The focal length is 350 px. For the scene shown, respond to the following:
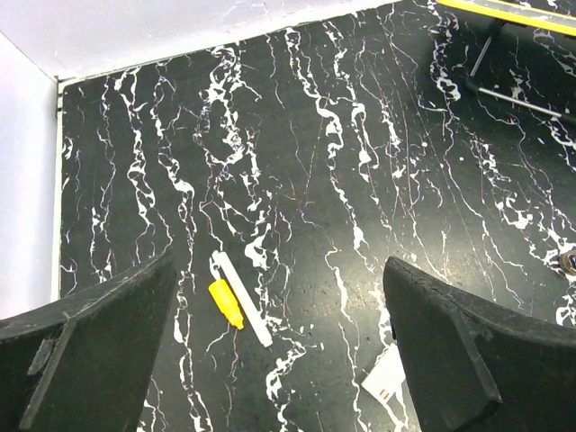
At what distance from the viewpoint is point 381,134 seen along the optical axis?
471mm

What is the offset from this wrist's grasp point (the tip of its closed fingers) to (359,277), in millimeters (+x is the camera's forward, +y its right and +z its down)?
(261, 93, 50)

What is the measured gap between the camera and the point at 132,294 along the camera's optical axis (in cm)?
10.7

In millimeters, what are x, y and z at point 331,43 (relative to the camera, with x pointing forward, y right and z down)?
(533, 76, -265)

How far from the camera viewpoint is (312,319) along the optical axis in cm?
40.1

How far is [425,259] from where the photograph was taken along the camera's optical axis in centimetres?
40.9

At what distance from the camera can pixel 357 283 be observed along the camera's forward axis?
0.409 meters

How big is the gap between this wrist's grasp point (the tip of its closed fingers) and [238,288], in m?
0.279

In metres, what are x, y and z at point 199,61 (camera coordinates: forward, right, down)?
(0.550, -0.129, -0.246)

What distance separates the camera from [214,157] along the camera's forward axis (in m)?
0.488

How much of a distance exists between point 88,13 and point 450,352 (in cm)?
60.6

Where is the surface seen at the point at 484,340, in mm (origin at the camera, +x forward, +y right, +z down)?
(74, 43, 26)

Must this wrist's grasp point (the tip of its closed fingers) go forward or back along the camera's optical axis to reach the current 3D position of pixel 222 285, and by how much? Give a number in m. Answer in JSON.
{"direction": "forward", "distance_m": 0.260}

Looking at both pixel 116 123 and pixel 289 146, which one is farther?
pixel 116 123

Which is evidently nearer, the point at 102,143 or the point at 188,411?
the point at 188,411

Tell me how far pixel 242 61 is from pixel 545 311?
512mm

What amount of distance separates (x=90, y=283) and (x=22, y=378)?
0.434 m

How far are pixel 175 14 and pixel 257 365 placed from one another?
0.502m

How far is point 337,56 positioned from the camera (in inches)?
20.59

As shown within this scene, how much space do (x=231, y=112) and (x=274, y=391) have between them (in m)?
0.370

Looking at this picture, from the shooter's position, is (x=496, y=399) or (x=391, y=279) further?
(x=391, y=279)

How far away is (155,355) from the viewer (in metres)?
0.127

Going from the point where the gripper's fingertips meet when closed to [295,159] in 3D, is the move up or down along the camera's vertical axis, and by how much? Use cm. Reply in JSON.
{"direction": "up", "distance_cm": 9.7}

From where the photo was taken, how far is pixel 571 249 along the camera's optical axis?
39.4 centimetres

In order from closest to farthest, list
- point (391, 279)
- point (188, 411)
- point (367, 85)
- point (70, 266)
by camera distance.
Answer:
point (391, 279), point (188, 411), point (70, 266), point (367, 85)

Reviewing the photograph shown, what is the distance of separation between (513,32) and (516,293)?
37.7 centimetres

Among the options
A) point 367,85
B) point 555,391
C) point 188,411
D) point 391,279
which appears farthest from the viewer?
point 367,85
